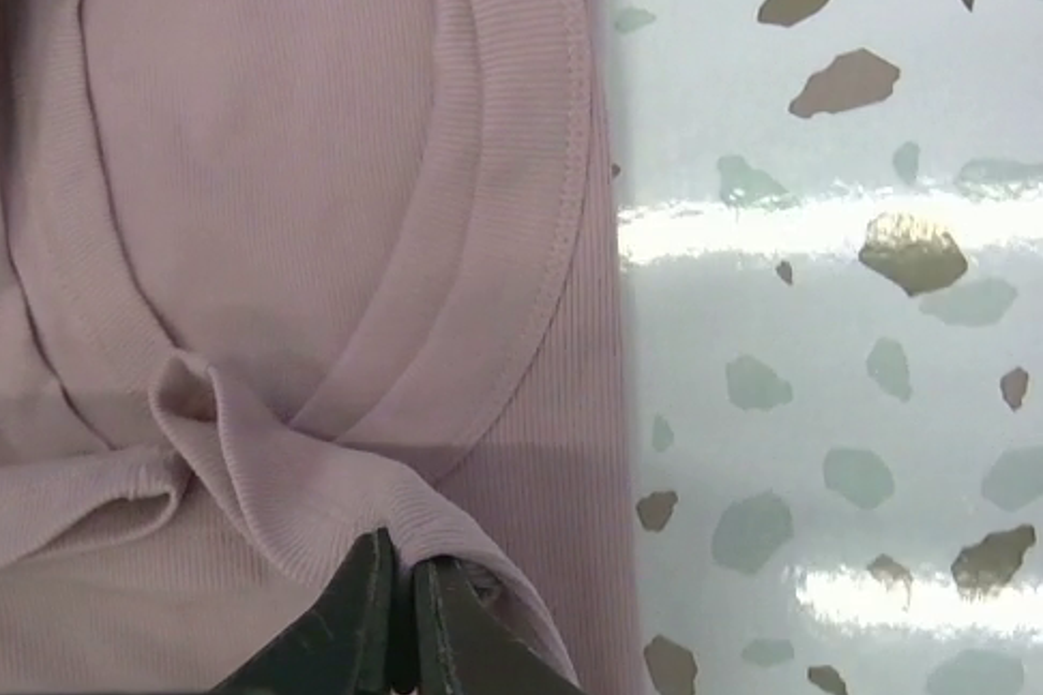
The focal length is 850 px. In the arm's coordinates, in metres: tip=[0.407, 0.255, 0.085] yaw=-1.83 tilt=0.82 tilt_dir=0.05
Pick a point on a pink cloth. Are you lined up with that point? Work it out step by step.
Pink cloth: pixel (258, 194)
Going straight down, the gripper lands at: (481, 505)
Gap right in the image ~ -0.059 m
Gap up in the image ~ 0.077 m
Image right, in the arm's axes = (cos(yaw), sin(yaw)) = (cos(-1.83), sin(-1.83)) = (-0.256, -0.967)
Image up, in the arm's axes = (-sin(yaw), cos(yaw)) = (0.967, -0.256)
Move = gap right * image right + gap up * image up = -0.059 * (-0.256, -0.967) + 0.077 * (0.967, -0.256) = (0.090, 0.037) m
New position = tip + move = (0.407, 0.255) + (0.090, 0.037) = (0.497, 0.292) m
Distance to move = sqrt(0.090**2 + 0.037**2) = 0.097 m
Lined up (within 0.02 m)? 0.097 >= 0.02, so no
